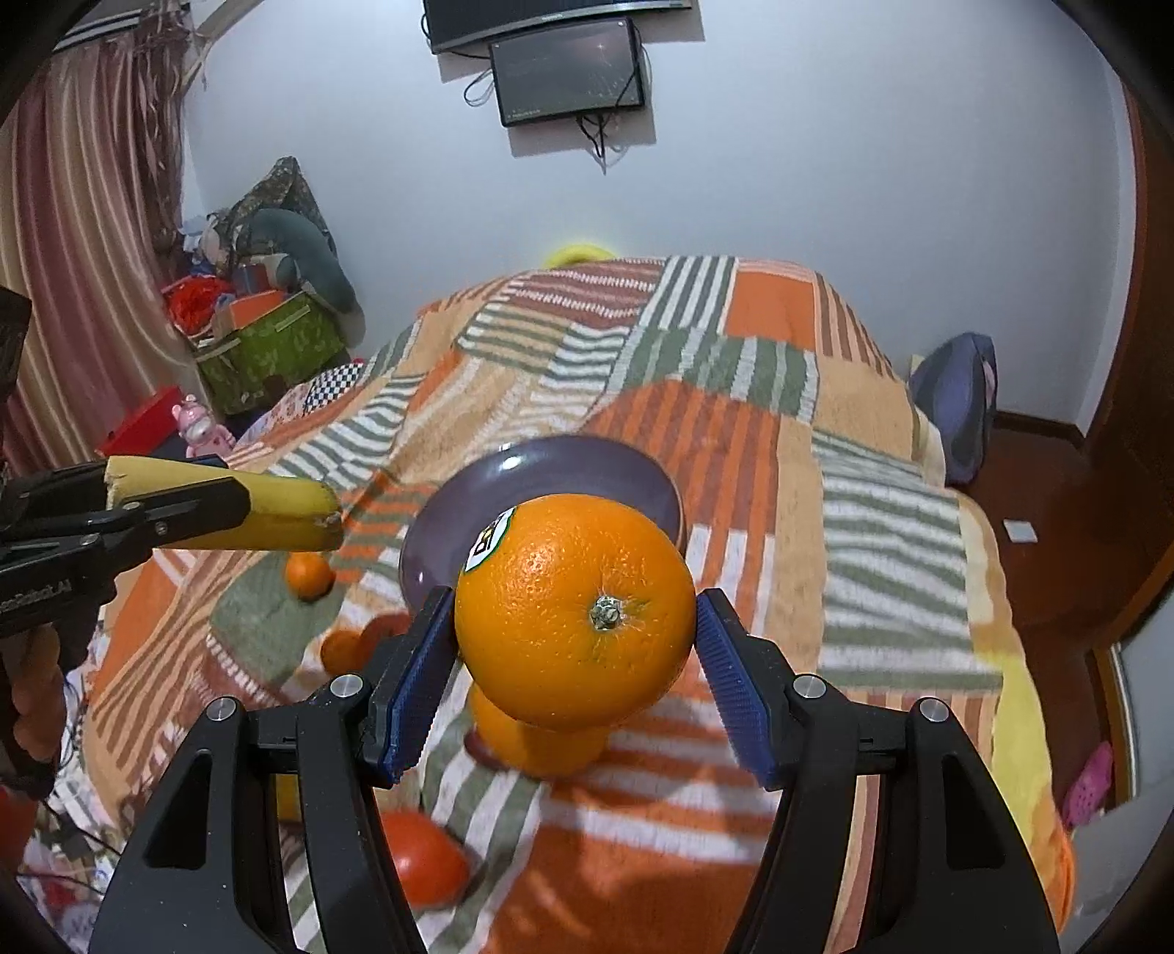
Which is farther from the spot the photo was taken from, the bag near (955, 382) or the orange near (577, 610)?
bag

